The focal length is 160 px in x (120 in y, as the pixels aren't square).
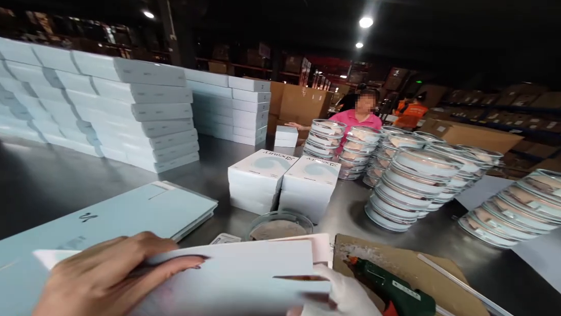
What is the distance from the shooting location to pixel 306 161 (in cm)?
51.4

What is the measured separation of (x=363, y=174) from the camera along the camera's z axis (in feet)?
2.443

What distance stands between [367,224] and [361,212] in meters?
0.055

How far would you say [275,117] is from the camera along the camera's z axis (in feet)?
7.755

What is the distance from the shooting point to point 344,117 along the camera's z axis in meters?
1.290

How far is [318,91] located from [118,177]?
1854mm

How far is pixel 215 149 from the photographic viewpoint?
129.5 cm

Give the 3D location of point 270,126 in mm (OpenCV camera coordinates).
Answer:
(-125, -590, 2382)

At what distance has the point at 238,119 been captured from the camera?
1018 mm

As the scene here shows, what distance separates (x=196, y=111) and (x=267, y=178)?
0.935 meters

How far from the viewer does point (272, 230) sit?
40.6 cm

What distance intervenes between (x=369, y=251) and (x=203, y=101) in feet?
3.837

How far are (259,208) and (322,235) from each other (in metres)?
0.352

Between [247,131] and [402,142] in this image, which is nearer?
[402,142]

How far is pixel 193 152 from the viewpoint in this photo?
2.696 feet

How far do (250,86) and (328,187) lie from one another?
30.39 inches

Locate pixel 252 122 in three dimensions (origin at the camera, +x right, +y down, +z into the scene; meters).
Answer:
(-0.154, -0.273, 0.989)

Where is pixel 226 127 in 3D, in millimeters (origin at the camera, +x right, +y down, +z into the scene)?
(-326, -248, 1097)

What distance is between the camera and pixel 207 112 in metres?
1.063
